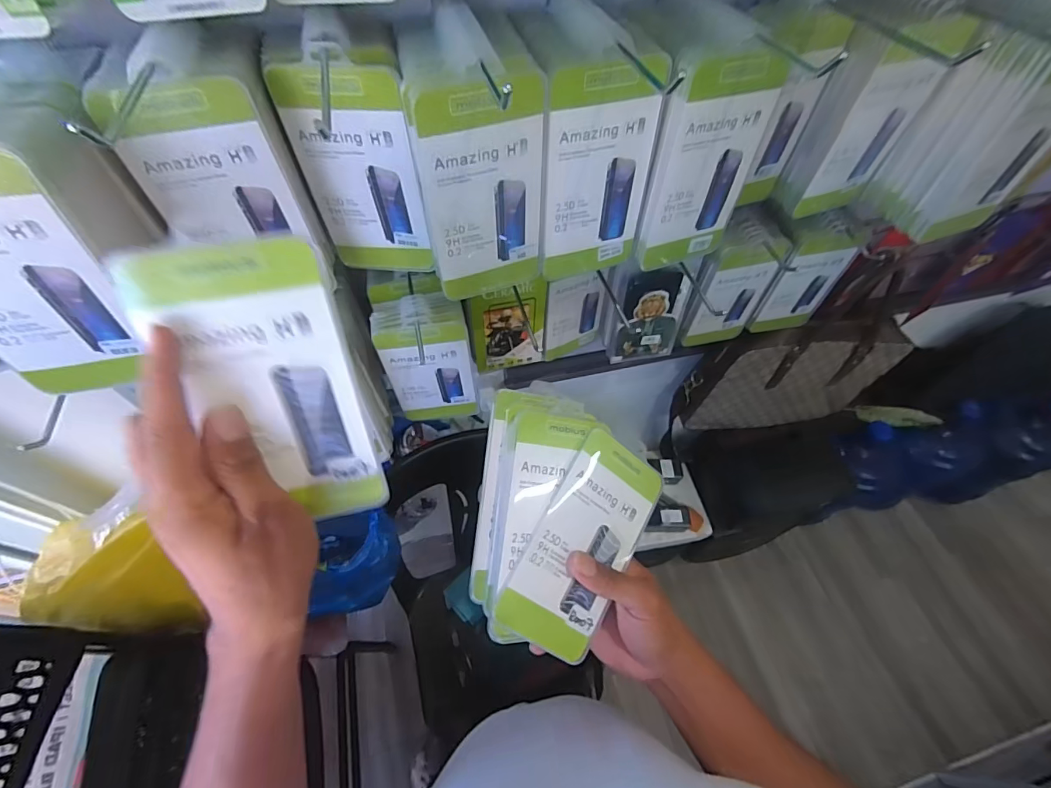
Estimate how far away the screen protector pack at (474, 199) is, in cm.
33.9
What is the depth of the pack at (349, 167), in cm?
35.4
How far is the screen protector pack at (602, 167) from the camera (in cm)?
35.7
